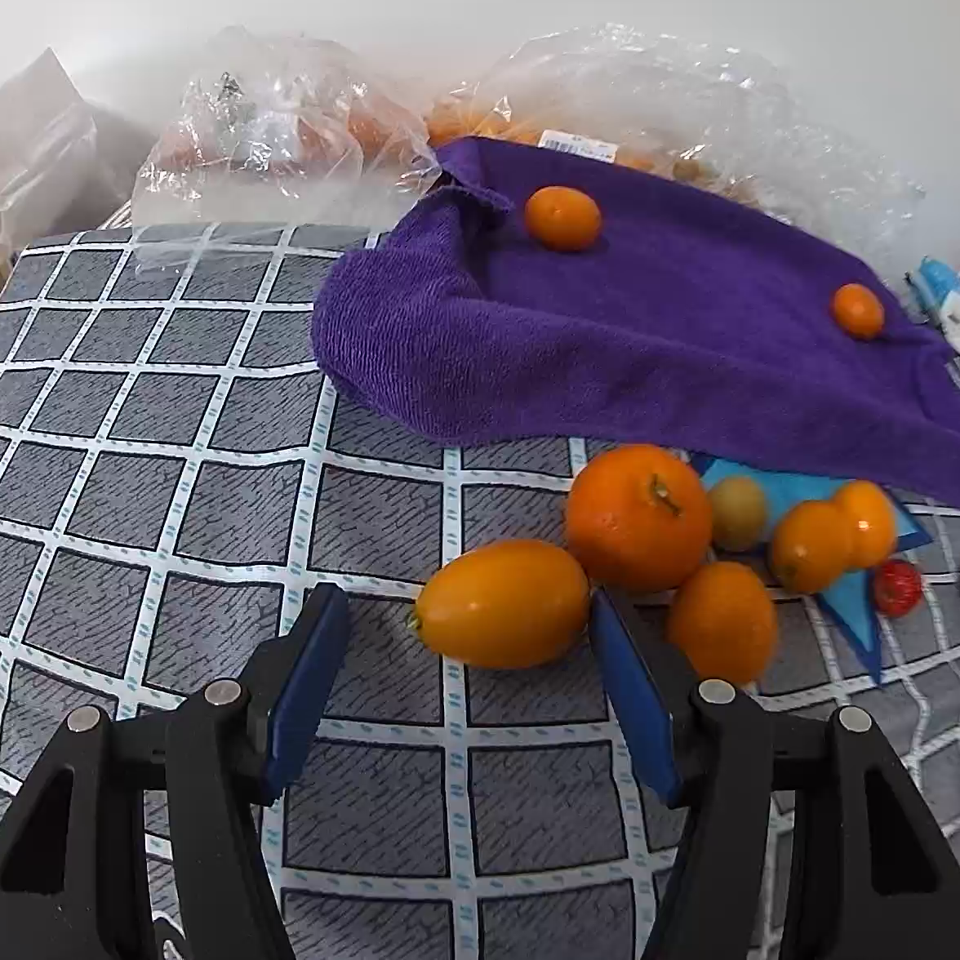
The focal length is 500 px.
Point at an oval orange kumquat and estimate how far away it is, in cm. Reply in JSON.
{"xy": [503, 604], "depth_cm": 10.5}
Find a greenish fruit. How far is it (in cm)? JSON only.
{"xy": [737, 512], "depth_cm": 14.1}
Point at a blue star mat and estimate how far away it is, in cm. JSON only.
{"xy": [853, 602], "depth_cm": 14.3}
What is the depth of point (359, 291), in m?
0.14
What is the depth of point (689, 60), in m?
0.26
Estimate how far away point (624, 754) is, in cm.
10.8
